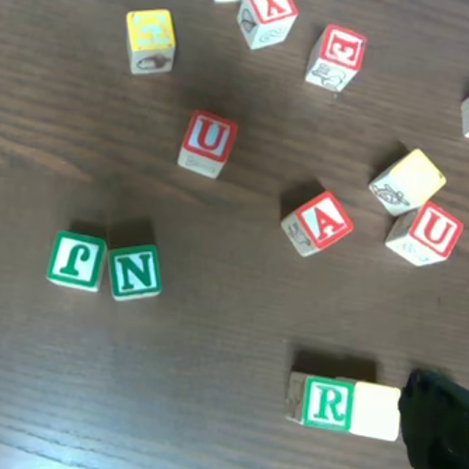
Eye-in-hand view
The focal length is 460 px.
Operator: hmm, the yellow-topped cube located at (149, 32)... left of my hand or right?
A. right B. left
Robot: B
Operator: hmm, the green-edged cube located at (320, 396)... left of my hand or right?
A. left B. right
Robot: B
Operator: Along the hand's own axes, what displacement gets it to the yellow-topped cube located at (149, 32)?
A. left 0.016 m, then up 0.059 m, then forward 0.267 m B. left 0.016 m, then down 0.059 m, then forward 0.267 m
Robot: A
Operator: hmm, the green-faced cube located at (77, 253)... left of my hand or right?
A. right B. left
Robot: B
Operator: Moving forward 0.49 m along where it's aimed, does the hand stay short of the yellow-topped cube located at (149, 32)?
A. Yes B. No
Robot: B
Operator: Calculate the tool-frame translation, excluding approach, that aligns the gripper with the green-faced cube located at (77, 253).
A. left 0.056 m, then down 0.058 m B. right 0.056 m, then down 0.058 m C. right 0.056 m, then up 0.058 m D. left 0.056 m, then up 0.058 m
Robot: A
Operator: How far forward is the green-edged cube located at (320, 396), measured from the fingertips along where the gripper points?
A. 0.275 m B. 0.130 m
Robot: B
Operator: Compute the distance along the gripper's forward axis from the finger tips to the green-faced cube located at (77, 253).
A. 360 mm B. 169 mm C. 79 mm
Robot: B
